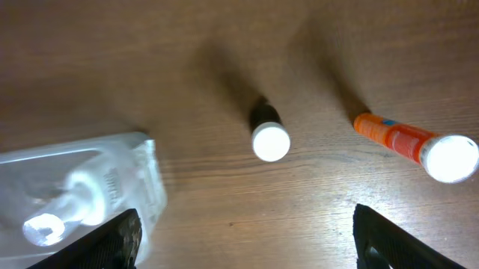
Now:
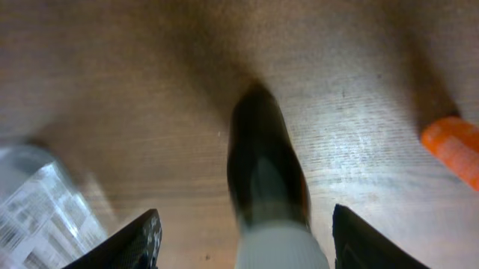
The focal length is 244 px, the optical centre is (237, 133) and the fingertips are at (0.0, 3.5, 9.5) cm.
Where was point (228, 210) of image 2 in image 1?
[248, 179]
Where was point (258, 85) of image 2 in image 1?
[262, 96]
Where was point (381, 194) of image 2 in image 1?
[341, 167]
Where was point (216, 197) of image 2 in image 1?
[240, 169]
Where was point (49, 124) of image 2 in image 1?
[145, 122]
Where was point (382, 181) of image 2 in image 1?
[339, 157]
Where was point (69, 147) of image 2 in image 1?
[157, 134]
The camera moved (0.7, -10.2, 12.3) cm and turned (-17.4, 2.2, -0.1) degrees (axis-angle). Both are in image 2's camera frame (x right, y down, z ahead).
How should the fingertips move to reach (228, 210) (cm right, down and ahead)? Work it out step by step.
Match in image 1: (248, 179)
Lens distortion: small
Without the rotation = (248, 179) rotated by (17.4, -2.2, 0.1) degrees = (238, 104)
Parallax in y = 104 - 210 = -106 px
Pixels from centre = 104 - 133 = -29 px
Depth = (focal length * move down - pixels from centre * move ahead) / parallax = (244 * (-10.2) - (-29) * 12.3) / (-106) = (-2488.8 - (-356.7)) / (-106) = -2132.1 / (-106) = 20.1 cm
Right of the camera = (x - centre x) * depth / focal length = (228 - 237) * 20.1 / 244 = -0.7 cm
Down from the camera = (y - centre y) * depth / focal length = (210 - 133) * 20.1 / 244 = 6.3 cm
From the fingertips = (right, down, depth) - fingertips = (-0.7, 6.3, 20.1) - (0.0, 3.5, 9.5) = (-0.7, 2.8, 10.6) cm
Would the fingertips close on that exact spot? no
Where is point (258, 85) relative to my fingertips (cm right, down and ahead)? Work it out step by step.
Match in image 1: (262, 96)
Lens distortion: small
Without the rotation = (262, 96) rotated by (17.4, -2.2, 0.1) degrees = (255, 14)
Parallax in y = 14 - 85 = -71 px
Pixels from centre = 14 - 133 = -119 px
Depth = (focal length * move down - pixels from centre * move ahead) / parallax = (244 * (-10.2) - (-119) * 12.3) / (-71) = (-2488.8 - (-1463.7)) / (-71) = -1025.1 / (-71) = 14.4 cm
Right of the camera = (x - centre x) * depth / focal length = (258 - 237) * 14.4 / 244 = 1.2 cm
Down from the camera = (y - centre y) * depth / focal length = (85 - 133) * 14.4 / 244 = -2.8 cm
From the fingertips = (right, down, depth) - fingertips = (1.2, -2.8, 14.4) - (0.0, 3.5, 9.5) = (1.2, -6.3, 4.9) cm
Would the fingertips close on that exact spot? no
